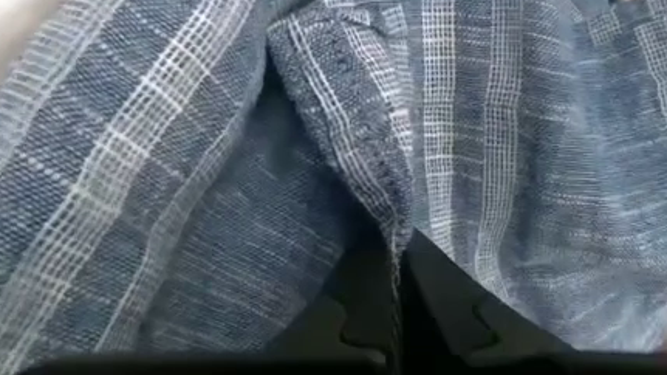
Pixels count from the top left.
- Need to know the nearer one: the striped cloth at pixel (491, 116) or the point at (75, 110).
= point at (75, 110)
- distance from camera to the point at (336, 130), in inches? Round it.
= 4
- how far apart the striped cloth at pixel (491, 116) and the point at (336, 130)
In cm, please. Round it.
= 5
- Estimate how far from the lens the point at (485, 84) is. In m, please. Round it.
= 0.12
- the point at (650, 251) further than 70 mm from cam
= yes
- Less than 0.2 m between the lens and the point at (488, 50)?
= yes
